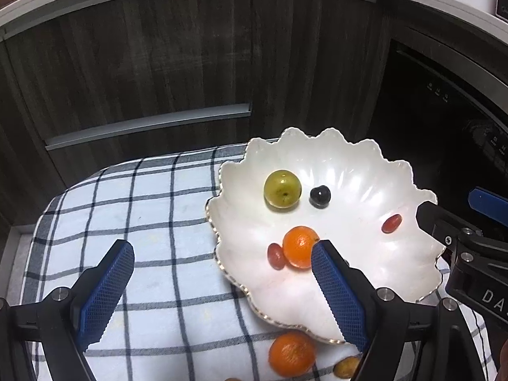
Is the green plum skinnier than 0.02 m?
no
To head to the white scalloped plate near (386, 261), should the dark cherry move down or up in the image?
down
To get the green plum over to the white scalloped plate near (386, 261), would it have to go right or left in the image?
right
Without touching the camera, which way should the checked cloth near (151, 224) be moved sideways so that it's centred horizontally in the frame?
right
